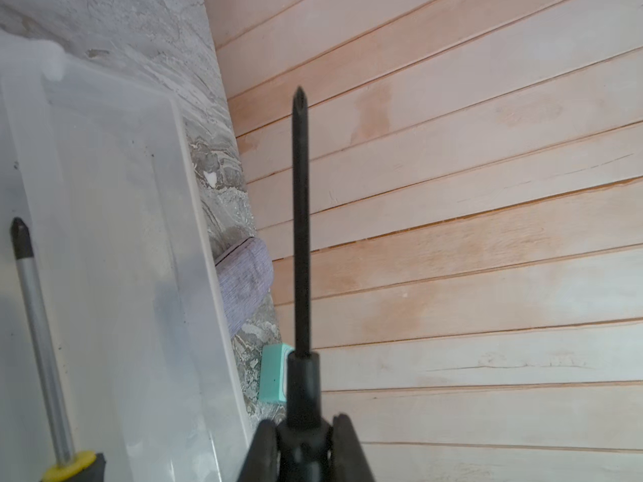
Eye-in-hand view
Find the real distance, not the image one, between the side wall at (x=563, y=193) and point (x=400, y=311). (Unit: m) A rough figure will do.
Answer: About 0.23 metres.
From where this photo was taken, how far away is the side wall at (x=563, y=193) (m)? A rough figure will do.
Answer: About 0.40 metres.
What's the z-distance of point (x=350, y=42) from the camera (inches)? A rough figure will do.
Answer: About 18 inches.
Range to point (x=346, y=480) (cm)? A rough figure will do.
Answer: About 7 centimetres.
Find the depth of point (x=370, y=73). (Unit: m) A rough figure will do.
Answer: About 0.45 metres.
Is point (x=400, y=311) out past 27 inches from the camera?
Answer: No.
